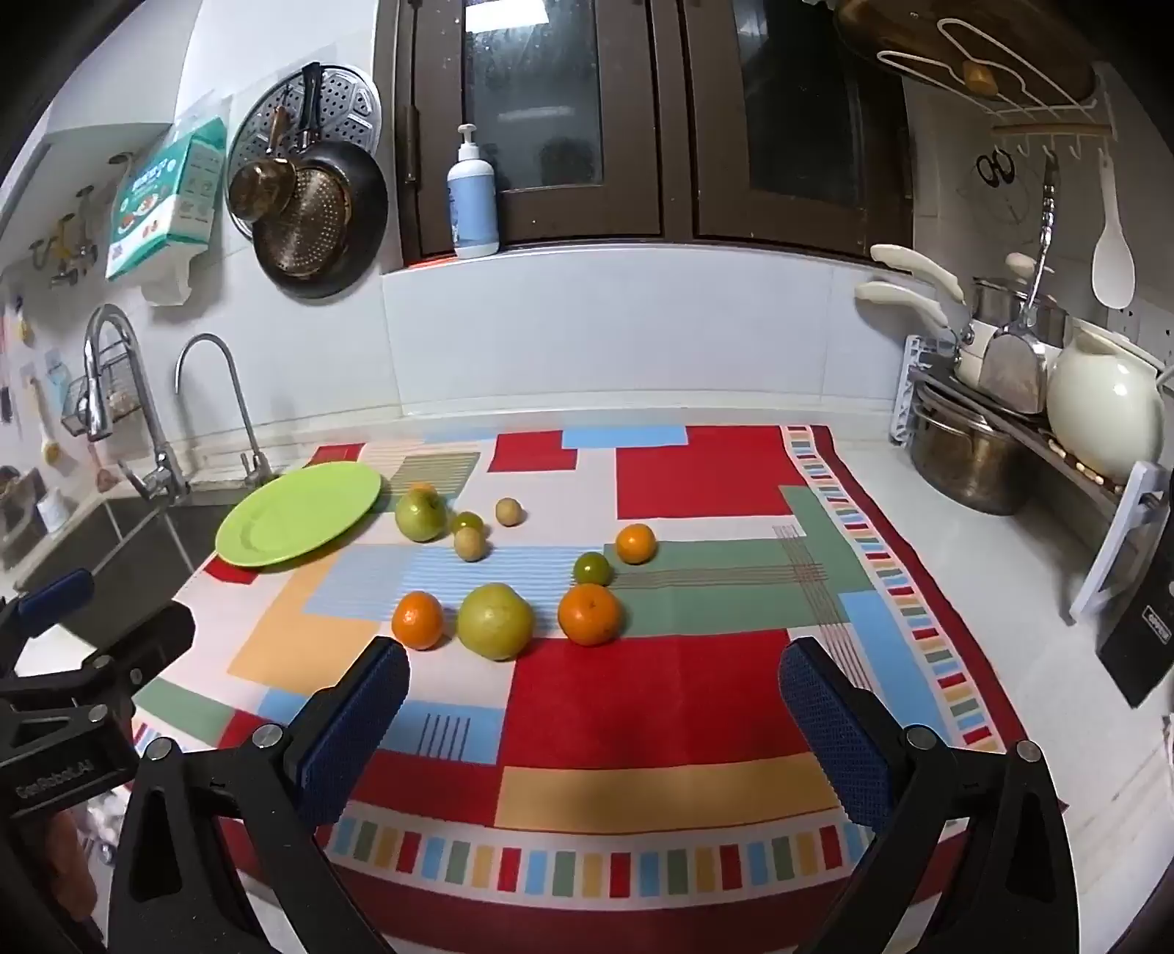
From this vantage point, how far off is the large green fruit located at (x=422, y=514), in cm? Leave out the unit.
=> 38.7
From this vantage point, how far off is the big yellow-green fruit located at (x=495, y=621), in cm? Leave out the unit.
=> 26.8
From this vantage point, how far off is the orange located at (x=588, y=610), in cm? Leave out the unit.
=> 28.4
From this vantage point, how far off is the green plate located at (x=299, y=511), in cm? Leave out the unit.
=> 45.6
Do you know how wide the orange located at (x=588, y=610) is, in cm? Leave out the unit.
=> 4.2
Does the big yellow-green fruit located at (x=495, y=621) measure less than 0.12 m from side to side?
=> Yes.
